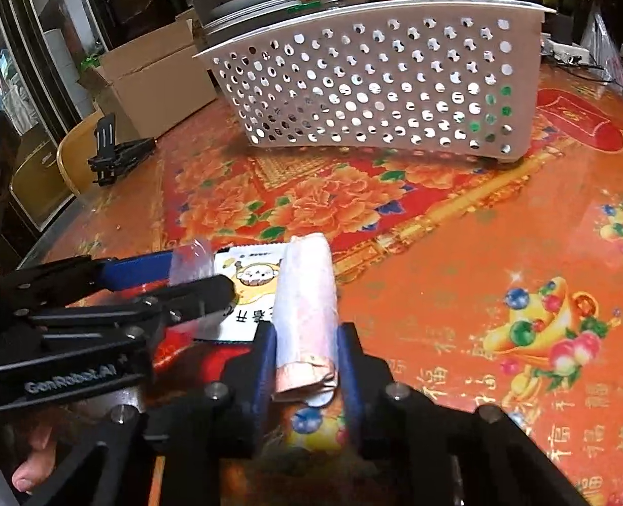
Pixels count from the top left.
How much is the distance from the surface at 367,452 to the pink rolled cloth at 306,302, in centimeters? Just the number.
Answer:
7.2
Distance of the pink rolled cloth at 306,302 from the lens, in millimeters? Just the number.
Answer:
127
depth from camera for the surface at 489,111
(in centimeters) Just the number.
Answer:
16.8
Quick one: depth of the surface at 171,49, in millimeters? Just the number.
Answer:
461
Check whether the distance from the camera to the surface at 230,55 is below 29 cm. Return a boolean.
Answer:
true
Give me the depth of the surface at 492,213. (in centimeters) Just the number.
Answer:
17.4
